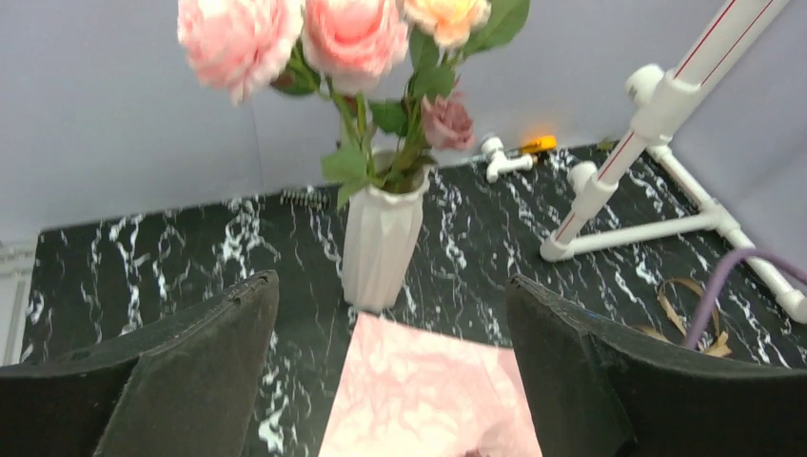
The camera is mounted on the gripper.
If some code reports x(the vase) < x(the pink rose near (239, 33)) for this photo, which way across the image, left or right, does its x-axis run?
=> Left
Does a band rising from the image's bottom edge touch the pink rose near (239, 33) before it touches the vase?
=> No
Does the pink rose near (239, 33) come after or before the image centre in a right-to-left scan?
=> After
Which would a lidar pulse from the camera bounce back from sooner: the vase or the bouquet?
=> The bouquet
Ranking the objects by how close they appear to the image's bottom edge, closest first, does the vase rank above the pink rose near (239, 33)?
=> Yes
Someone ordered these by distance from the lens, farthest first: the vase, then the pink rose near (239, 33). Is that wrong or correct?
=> Correct
